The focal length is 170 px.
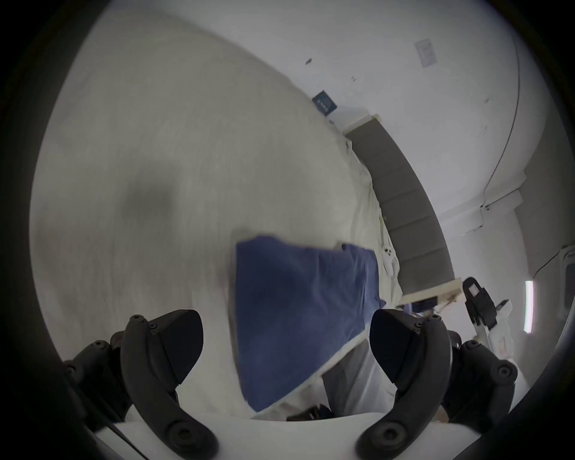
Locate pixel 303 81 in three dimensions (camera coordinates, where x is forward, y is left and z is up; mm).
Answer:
(753, -89, 891)

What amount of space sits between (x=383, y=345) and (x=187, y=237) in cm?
15.3

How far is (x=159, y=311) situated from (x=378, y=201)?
2.956 ft

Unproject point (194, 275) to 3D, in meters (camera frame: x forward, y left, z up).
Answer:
(0.116, 0.073, -0.035)

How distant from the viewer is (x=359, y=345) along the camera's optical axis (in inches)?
11.56

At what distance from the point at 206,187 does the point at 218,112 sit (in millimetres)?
133

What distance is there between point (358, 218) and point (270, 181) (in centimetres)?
36.2

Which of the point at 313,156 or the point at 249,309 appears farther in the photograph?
the point at 313,156

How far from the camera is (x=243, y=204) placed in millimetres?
180

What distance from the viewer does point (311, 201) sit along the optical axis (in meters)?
0.304

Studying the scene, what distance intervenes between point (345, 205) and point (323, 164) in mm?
127

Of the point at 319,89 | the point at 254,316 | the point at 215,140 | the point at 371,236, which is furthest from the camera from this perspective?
the point at 319,89

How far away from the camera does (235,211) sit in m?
0.169

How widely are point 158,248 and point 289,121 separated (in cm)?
41.2

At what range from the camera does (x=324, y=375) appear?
0.608 ft

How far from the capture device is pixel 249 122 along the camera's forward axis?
0.783ft

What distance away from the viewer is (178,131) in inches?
5.37

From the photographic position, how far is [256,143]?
0.235 metres

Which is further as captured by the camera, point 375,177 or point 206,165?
point 375,177

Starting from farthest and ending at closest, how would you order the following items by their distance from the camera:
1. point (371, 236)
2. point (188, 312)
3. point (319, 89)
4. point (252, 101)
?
point (319, 89) > point (371, 236) > point (252, 101) > point (188, 312)

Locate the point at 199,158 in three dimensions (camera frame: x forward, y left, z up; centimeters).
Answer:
(15.0, 9.2, 7.4)

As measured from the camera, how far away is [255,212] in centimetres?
19.0

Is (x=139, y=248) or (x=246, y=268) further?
(x=246, y=268)
